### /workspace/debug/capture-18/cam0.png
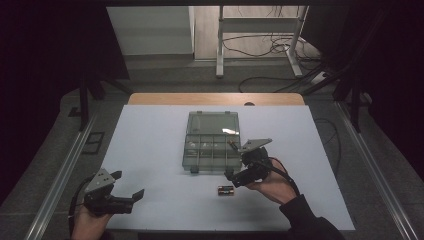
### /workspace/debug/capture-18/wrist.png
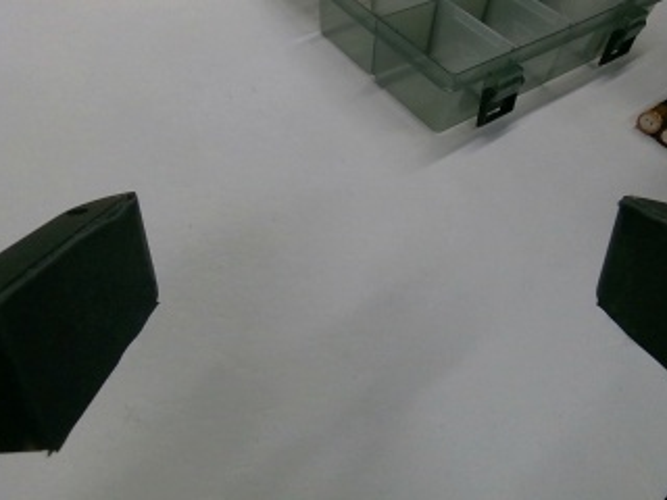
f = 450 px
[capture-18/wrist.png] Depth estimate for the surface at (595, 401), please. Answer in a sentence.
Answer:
The surface at (595, 401) has a depth from the camera of 0.179 m.
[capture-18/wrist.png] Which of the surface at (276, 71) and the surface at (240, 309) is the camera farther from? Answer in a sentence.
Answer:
Of the surface at (276, 71) and the surface at (240, 309), the one sitting further away is the surface at (276, 71).
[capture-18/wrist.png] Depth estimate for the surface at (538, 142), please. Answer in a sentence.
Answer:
Seen from the camera, the surface at (538, 142) lies at a depth of 0.262 m.
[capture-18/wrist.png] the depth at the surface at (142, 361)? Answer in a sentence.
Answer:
The camera is separated from the surface at (142, 361) by 0.183 m.
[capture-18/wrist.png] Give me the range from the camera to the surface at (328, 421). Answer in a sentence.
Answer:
The camera is separated from the surface at (328, 421) by 0.172 m.
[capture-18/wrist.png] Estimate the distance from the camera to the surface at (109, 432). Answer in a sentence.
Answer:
Measured from the camera, the surface at (109, 432) is 0.168 m away.
